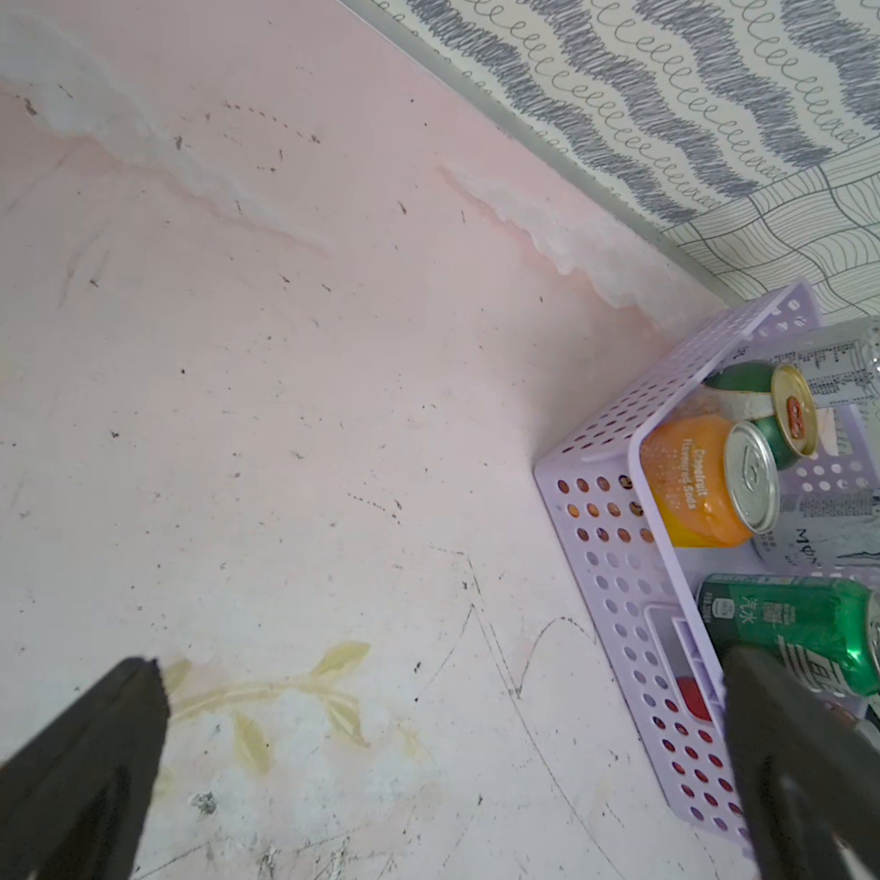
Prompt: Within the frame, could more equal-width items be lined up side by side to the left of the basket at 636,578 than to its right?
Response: Yes.

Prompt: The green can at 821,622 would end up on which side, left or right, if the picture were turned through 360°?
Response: Right.

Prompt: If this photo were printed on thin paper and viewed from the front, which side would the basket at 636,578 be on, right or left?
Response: Right.

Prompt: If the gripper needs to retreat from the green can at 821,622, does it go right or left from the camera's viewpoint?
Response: Left.

